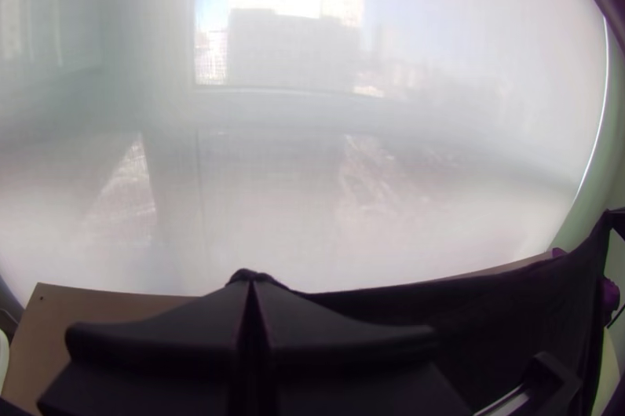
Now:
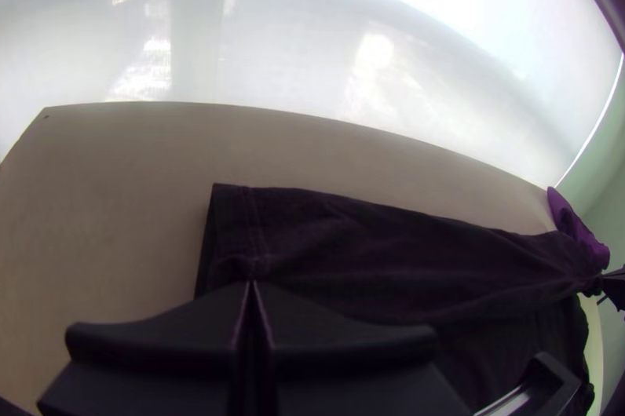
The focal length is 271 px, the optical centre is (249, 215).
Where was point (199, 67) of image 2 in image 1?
[180, 233]
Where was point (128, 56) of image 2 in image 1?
[109, 221]
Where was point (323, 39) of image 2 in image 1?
[303, 190]
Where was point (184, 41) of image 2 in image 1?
[160, 209]
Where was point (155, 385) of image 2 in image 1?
on the gripper
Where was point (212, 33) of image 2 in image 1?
[186, 200]
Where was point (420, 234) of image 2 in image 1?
hidden
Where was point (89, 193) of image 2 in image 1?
hidden
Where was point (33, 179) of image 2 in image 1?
[44, 377]
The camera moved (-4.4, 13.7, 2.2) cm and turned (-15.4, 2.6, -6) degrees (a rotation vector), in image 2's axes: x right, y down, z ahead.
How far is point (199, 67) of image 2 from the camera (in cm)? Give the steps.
Match in image 1: (180, 233)
Lens distortion: too large to triangulate
Estimated depth ≈ 37.3 cm
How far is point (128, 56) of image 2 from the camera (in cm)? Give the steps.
Match in image 1: (109, 221)
Lens distortion: too large to triangulate
Estimated depth ≈ 34.6 cm
